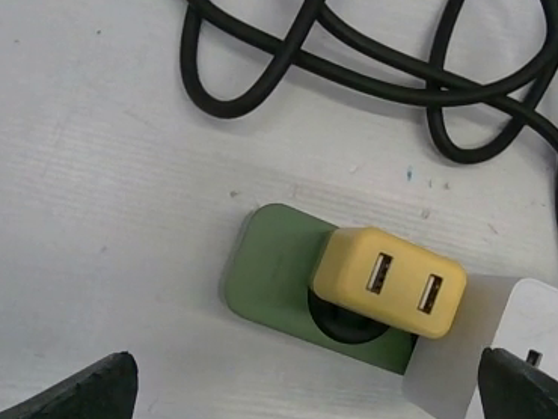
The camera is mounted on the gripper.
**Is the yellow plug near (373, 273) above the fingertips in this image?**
Yes.

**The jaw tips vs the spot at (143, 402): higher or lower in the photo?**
The jaw tips are higher in the photo.

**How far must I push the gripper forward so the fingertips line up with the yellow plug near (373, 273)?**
About 1.5 in.

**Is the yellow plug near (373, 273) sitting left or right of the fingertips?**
Going by the photo, right.

